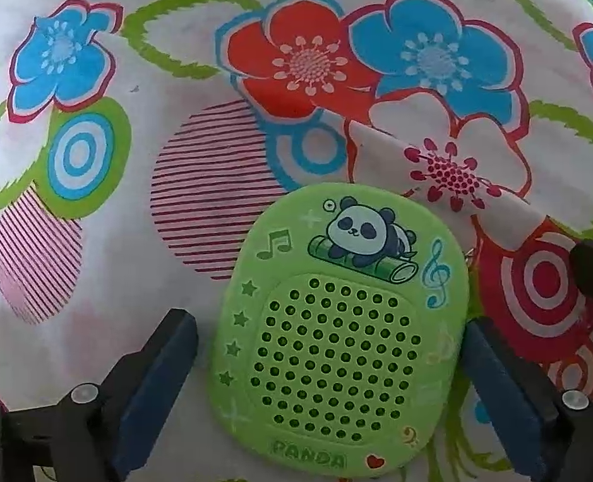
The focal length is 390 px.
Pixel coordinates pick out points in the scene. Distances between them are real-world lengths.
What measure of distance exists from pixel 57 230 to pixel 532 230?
6.98 inches

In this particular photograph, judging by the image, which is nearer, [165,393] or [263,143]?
[165,393]

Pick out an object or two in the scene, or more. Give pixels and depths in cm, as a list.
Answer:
- flowered counter (209, 48): 14.0 cm
- green speaker (339, 330): 11.2 cm

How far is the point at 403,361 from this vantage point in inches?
4.29

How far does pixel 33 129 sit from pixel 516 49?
21.7 cm

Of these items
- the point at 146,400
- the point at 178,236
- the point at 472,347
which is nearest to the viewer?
the point at 146,400

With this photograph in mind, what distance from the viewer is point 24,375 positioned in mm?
124

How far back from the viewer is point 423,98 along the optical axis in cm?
13.0

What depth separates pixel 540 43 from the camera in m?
0.131

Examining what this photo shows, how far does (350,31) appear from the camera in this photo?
137 mm

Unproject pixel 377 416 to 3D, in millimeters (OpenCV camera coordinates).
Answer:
(24, 53, 107)

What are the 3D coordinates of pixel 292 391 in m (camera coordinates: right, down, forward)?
(-0.002, 0.045, 0.110)

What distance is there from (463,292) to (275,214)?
0.208ft

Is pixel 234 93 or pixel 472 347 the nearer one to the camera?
pixel 472 347

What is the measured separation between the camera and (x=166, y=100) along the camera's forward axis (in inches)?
5.42

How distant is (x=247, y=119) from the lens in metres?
0.133

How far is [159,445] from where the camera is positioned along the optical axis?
0.116 meters

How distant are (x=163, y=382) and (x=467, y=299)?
91 mm
